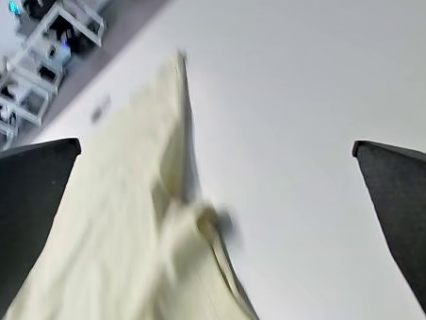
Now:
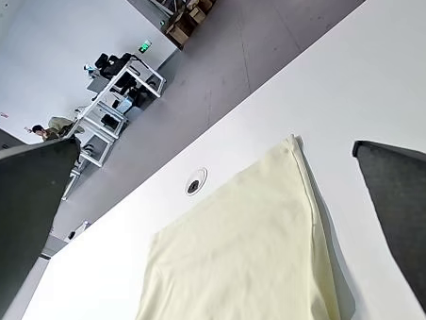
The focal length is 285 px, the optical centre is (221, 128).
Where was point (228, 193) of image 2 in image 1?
[122, 115]
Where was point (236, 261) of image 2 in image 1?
[117, 172]
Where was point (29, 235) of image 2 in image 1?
on the gripper
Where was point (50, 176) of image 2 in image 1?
on the gripper
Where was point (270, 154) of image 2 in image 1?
[160, 72]
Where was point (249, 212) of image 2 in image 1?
[134, 128]
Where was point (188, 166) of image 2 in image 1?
[94, 96]
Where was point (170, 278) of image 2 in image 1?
[67, 199]
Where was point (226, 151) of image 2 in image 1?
[127, 76]
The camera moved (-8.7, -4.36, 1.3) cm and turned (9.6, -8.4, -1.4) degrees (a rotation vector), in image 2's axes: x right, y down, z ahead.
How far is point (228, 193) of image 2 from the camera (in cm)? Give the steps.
Same point in image 1: (122, 115)
Lens distortion: small
With the camera's turn undone = (122, 115) rotated by (-9.6, 8.4, 1.4) degrees = (166, 161)
Disparity in x = 166 − 228 = -62 px
Pixels from centre = 166 − 221 = -55 px
Depth = (focal length × move right − pixels from centre × move ahead) ÷ disparity = (285 × (-8.7) − (-55) × 1.3) ÷ (-62) = (-2479.5 − (-71.5)) ÷ (-62) = -2408 ÷ (-62) = 38.8 cm
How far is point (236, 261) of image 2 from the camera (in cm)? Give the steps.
Same point in image 1: (117, 172)
Lens distortion: small
With the camera's turn undone = (117, 172) rotated by (-9.6, 8.4, 1.4) degrees = (158, 218)
Disparity in x = 158 − 236 = -78 px
Pixels from centre = 158 − 221 = -63 px
Depth = (focal length × move right − pixels from centre × move ahead) ÷ disparity = (285 × (-8.7) − (-63) × 1.3) ÷ (-78) = (-2479.5 − (-81.9)) ÷ (-78) = -2397.6 ÷ (-78) = 30.7 cm
